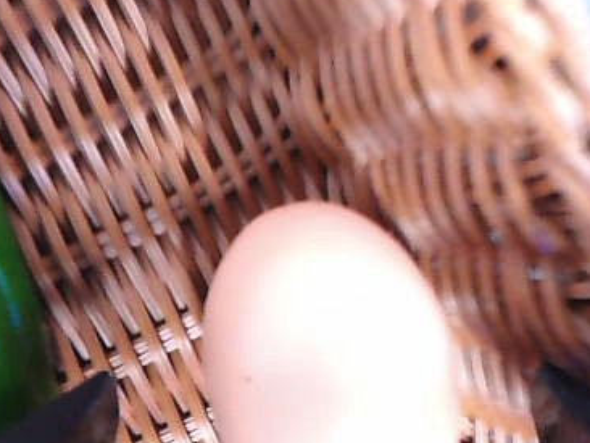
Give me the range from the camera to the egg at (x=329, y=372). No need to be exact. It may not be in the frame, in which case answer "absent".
About 12 centimeters from the camera.
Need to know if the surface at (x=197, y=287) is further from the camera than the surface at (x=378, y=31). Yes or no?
yes
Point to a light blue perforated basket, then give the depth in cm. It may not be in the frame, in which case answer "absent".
absent
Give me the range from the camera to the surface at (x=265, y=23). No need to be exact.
Maybe 14 centimeters.
